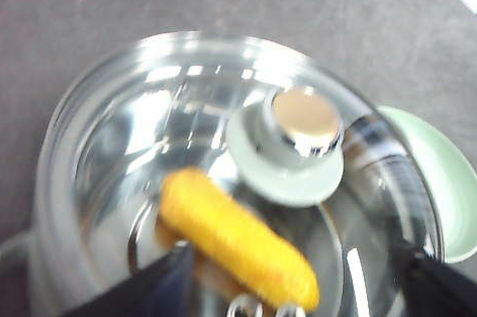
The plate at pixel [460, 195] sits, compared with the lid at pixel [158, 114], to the right in the photo.
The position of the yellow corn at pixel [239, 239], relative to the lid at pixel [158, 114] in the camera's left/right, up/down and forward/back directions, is 0.057 metres right, 0.080 metres down and 0.022 metres back.
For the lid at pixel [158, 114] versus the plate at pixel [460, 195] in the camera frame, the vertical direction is up.
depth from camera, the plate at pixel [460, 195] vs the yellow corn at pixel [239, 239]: farther
